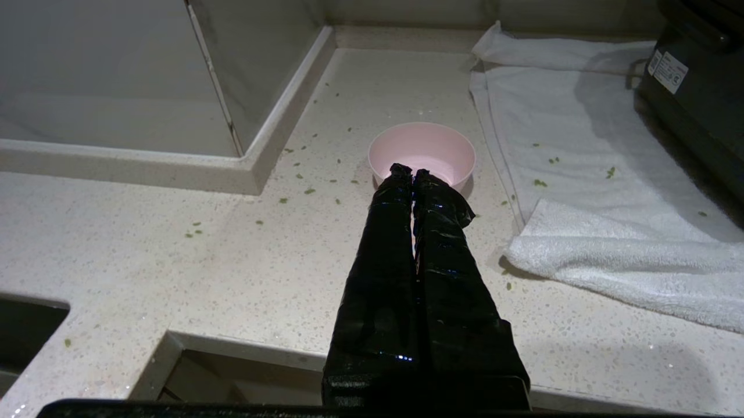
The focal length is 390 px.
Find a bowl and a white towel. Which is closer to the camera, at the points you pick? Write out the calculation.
Bowl: at (417, 144), depth ≈ 46.3 cm
White towel: at (629, 237), depth ≈ 35.2 cm
Compare the depths: 35.2 < 46.3
Closer: white towel
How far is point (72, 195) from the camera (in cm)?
45.5
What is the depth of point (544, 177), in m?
0.445
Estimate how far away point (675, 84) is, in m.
0.426
